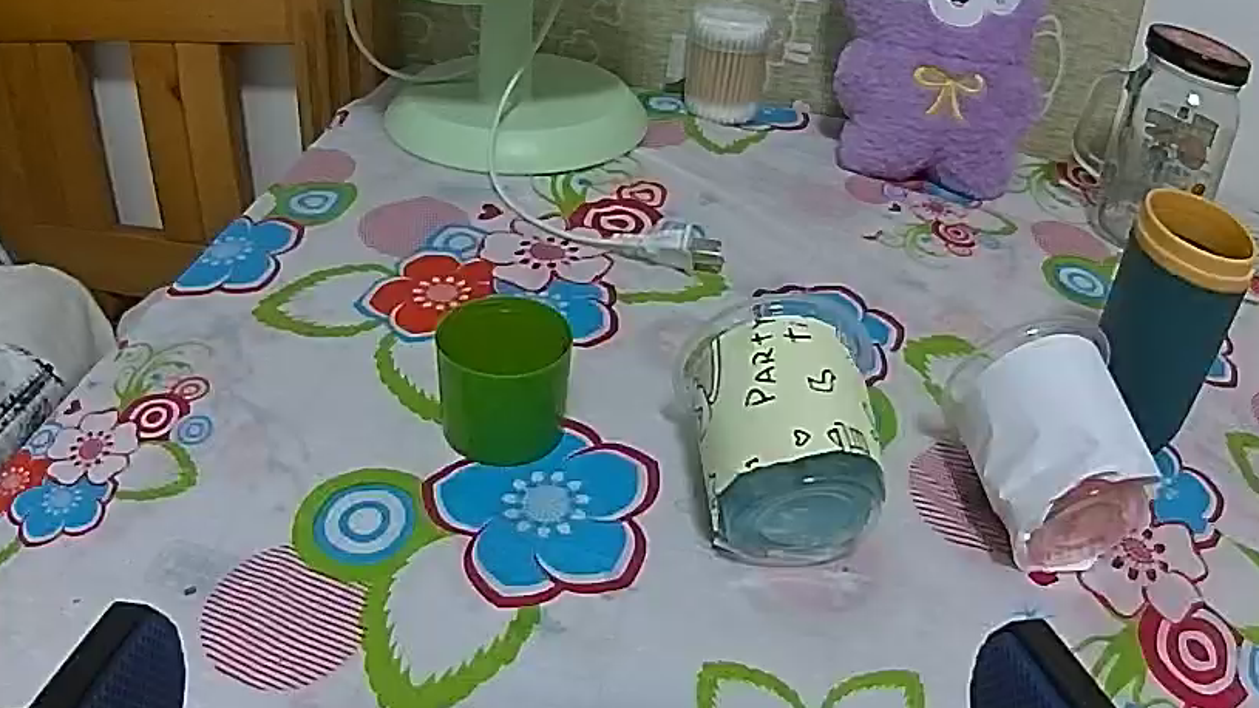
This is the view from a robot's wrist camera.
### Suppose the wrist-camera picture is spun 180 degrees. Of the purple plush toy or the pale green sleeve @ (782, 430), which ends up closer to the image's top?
the pale green sleeve

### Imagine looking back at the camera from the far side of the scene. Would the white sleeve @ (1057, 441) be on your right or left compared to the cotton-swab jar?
left

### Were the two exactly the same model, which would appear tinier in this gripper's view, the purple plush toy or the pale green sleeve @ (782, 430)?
the purple plush toy

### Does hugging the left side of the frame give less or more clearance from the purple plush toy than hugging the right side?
more

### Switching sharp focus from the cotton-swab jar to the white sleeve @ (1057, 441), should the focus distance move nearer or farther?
nearer

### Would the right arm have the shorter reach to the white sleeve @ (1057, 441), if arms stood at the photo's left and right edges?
yes

